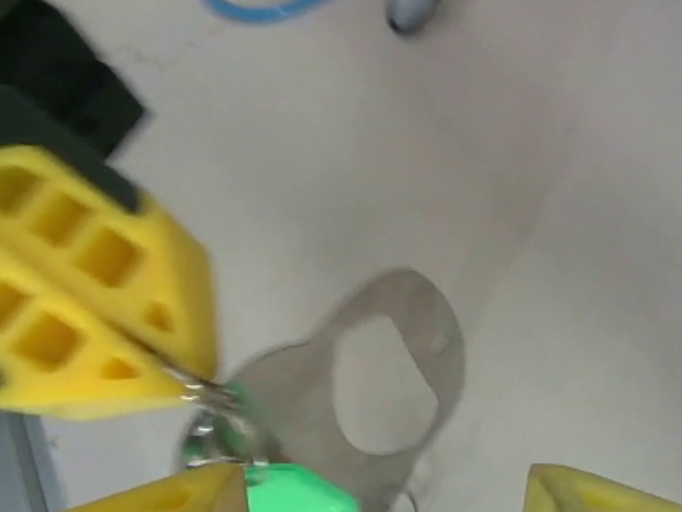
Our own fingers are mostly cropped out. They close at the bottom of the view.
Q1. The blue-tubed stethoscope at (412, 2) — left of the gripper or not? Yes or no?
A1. no

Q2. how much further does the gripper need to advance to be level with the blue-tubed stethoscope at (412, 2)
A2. 35.9 cm

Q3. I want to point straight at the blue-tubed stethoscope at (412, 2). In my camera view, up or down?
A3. up

